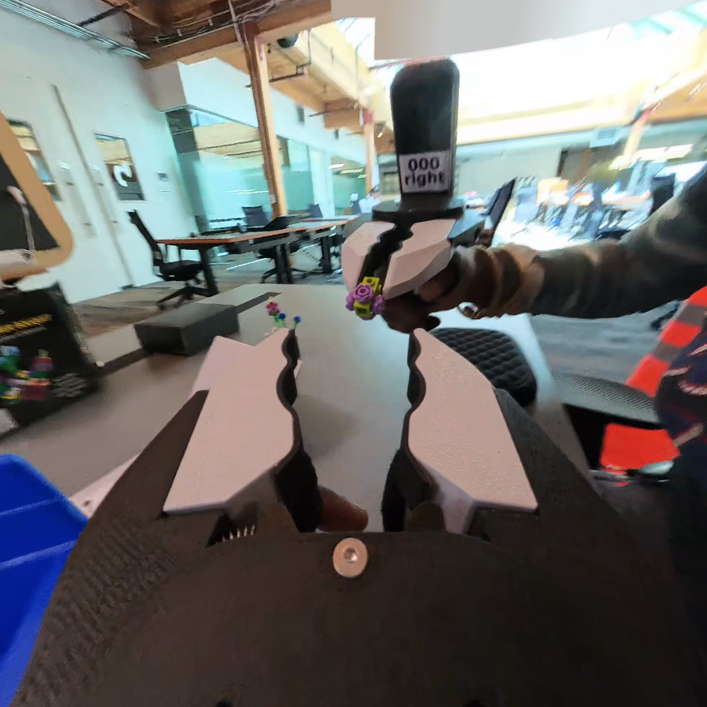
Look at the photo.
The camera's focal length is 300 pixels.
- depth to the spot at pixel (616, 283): 296 millimeters
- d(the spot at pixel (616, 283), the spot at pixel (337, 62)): 6615 millimeters
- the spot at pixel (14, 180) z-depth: 386 millimeters
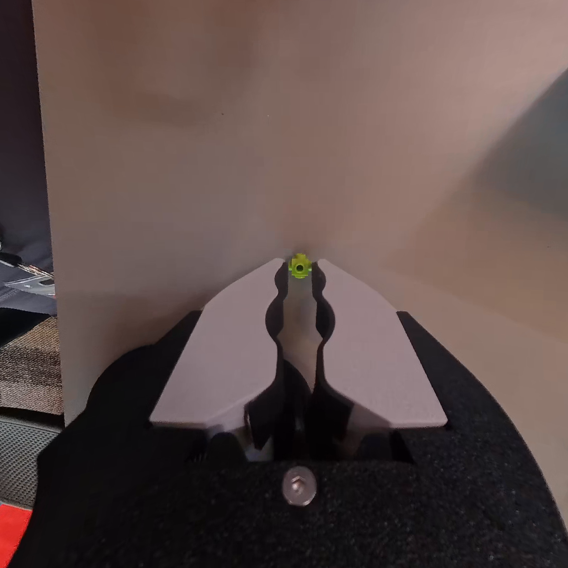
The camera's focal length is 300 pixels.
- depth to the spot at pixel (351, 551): 43 millimeters
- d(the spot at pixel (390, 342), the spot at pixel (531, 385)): 137 millimeters
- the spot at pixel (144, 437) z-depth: 63 millimeters
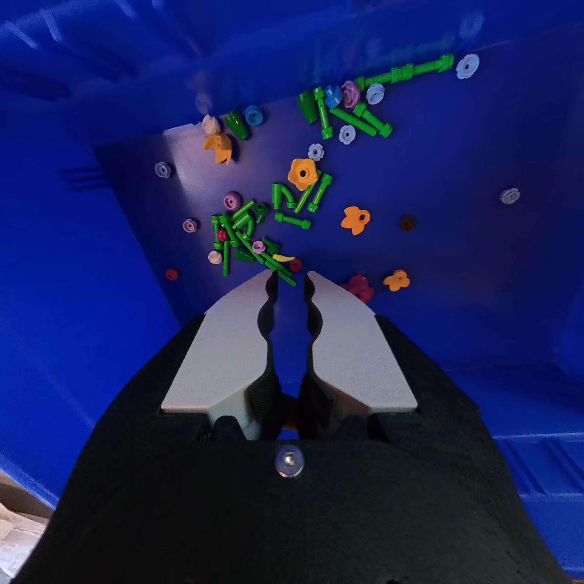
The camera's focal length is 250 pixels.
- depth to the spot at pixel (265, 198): 134 millimeters
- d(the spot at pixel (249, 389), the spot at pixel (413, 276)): 124 millimeters
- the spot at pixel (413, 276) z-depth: 149 millimeters
